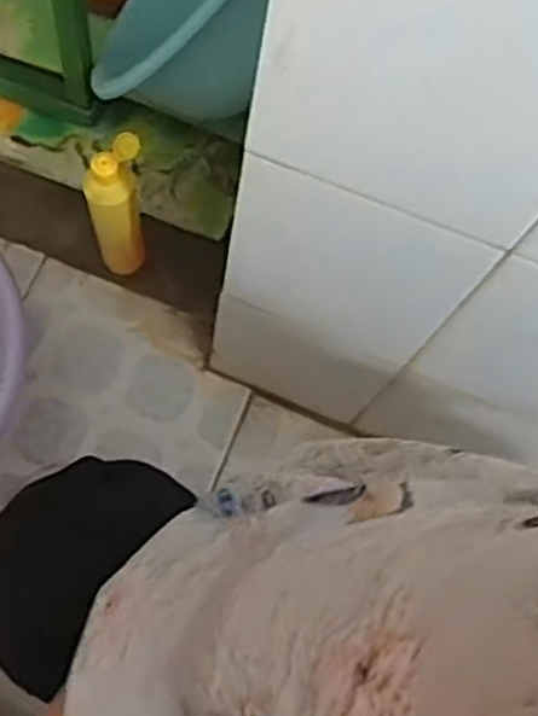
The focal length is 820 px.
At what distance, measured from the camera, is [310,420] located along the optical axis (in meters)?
0.939

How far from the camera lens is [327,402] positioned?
90.2 cm

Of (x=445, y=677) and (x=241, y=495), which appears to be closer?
(x=445, y=677)

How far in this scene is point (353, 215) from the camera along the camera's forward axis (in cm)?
53.1

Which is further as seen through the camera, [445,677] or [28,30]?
[28,30]

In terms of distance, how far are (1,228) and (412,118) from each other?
749mm

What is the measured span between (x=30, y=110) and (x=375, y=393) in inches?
22.68

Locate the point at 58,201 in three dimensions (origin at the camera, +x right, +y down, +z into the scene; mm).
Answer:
(-270, -201, 1023)

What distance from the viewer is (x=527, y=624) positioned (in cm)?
20.9

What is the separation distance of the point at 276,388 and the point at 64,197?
1.222 feet

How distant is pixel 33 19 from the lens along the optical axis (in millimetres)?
1008

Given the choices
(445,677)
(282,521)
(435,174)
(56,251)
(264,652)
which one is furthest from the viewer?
(56,251)

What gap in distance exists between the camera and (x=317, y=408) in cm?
91.9

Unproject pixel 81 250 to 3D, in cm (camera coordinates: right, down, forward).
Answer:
(-24.4, -14.0, 104.8)

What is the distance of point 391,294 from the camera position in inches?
24.43

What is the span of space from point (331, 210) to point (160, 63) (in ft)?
1.202

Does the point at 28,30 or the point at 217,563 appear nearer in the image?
the point at 217,563

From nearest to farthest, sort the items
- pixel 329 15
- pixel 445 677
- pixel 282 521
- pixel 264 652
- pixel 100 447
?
1. pixel 445 677
2. pixel 264 652
3. pixel 282 521
4. pixel 329 15
5. pixel 100 447

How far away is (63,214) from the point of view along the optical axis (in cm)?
103.1

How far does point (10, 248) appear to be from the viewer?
96.1 centimetres

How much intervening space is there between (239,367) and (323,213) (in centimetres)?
39.1

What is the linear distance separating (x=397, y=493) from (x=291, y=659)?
0.217ft

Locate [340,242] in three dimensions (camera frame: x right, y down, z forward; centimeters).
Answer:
(5.0, -8.2, 58.0)
